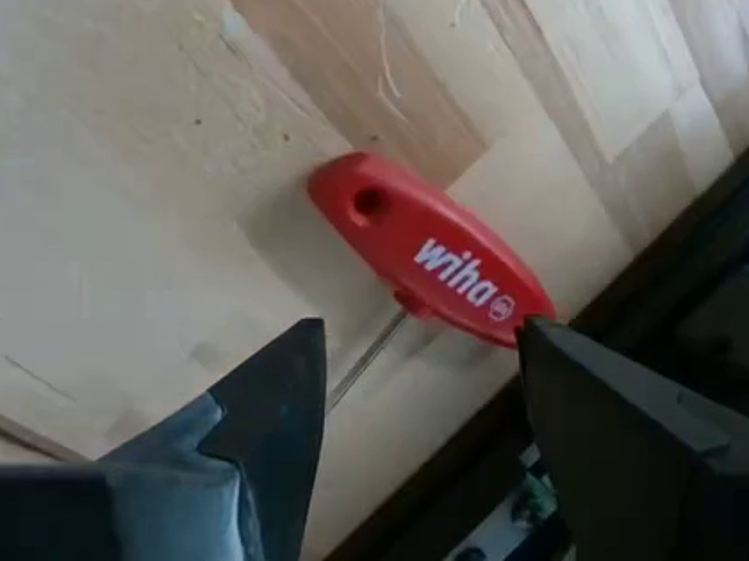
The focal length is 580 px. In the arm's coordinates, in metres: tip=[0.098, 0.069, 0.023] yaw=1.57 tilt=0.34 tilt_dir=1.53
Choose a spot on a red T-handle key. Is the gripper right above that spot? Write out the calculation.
Red T-handle key: pixel (432, 259)
Where the gripper would land: (382, 286)
Offset right in the image ≈ 0.010 m
Offset up in the image ≈ 0.007 m
Image right, in the arm's axes = (cos(yaw), sin(yaw)) = (cos(1.57), sin(1.57)) = (0.001, 1.000)
Image up, in the arm's axes = (-sin(yaw), cos(yaw)) = (-1.000, 0.001)
Move = offset right × image right + offset up × image up = 0.010 × (0.001, 1.000) + 0.007 × (-1.000, 0.001) = (-0.007, 0.010) m
Target = tip + move = (0.098, 0.069) + (-0.007, 0.010) = (0.091, 0.079) m
Distance to move = √((-0.007)² + 0.010²) = 0.012 m
Lined up (within 0.02 m)? 0.012 < 0.02, so yes
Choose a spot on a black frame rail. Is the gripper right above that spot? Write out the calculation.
Black frame rail: pixel (716, 214)
Where the gripper would land: (382, 286)
Offset right in the image ≈ 0.103 m
Offset up in the image ≈ 0.005 m
Image right, in the arm's axes = (cos(yaw), sin(yaw)) = (cos(1.57), sin(1.57)) = (0.001, 1.000)
Image up, in the arm's axes = (-sin(yaw), cos(yaw)) = (-1.000, 0.001)
Move = offset right × image right + offset up × image up = 0.103 × (0.001, 1.000) + 0.005 × (-1.000, 0.001) = (-0.005, 0.103) m
Target = tip + move = (0.098, 0.069) + (-0.005, 0.103) = (0.093, 0.172) m
Distance to move = √((-0.005)² + 0.103²) = 0.103 m
Lined up (within 0.02 m)? 0.103 ≥ 0.02, so no
